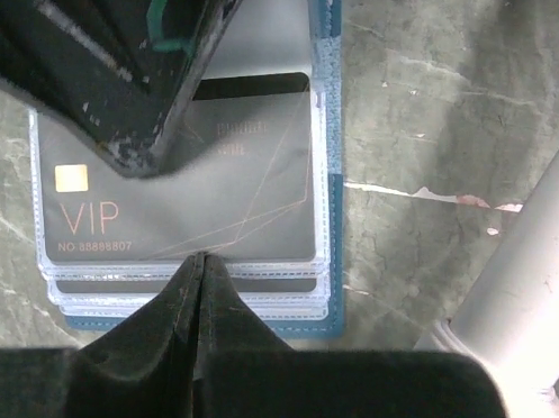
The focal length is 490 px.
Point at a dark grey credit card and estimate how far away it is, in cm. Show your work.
Location: (228, 203)
Edge pixels: (41, 179), (311, 166)
Size in the image = √((311 - 41)² + (179 - 166)²) = 270 px
True size ≈ 8.5 cm
Distance = focal length × true size / size in the image = 490 × 8.5 / 270 = 15.4 cm
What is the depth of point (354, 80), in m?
0.155
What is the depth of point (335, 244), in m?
0.158
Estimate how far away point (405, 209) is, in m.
0.161
